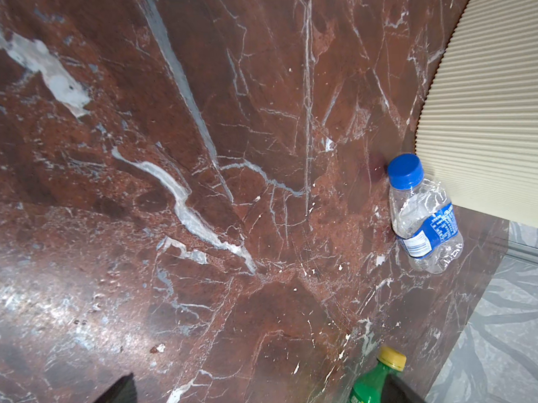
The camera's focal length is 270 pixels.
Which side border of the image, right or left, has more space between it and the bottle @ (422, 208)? Left
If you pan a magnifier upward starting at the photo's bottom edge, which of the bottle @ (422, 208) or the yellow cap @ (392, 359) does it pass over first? The yellow cap
